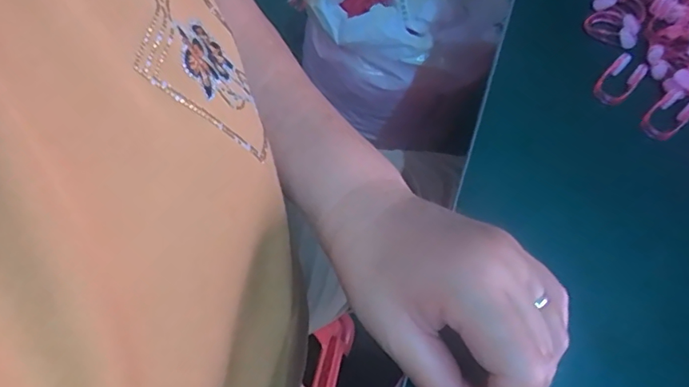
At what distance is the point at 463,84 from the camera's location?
80.1 cm

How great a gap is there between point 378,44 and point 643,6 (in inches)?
16.70

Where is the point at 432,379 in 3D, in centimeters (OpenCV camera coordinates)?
(4.1, 8.6, 24.1)

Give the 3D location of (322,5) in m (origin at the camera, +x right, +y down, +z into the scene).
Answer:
(-0.032, -0.277, 0.766)

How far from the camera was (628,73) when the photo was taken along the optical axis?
35.1cm

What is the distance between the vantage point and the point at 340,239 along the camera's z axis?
26.1 cm

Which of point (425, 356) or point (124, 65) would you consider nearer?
point (124, 65)

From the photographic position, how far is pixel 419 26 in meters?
0.899

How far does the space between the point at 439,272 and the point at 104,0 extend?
0.164 m

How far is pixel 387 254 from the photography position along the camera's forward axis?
0.243 meters

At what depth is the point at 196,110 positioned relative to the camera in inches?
7.85

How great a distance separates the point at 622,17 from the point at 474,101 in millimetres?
439

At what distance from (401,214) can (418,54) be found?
0.556m

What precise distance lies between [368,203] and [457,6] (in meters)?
0.750

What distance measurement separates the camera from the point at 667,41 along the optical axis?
0.359 metres

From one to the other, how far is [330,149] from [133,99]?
0.426 ft

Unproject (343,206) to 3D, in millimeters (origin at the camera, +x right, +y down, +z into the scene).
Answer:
(-1, 7, 265)

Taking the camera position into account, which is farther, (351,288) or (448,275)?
(351,288)

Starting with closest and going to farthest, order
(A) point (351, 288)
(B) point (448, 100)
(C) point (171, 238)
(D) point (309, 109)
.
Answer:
1. (C) point (171, 238)
2. (A) point (351, 288)
3. (D) point (309, 109)
4. (B) point (448, 100)

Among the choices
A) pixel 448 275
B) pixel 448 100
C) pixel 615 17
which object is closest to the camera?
pixel 448 275

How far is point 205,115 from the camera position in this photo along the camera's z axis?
204 mm

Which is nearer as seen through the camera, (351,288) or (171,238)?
(171,238)

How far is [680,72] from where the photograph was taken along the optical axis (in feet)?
1.094
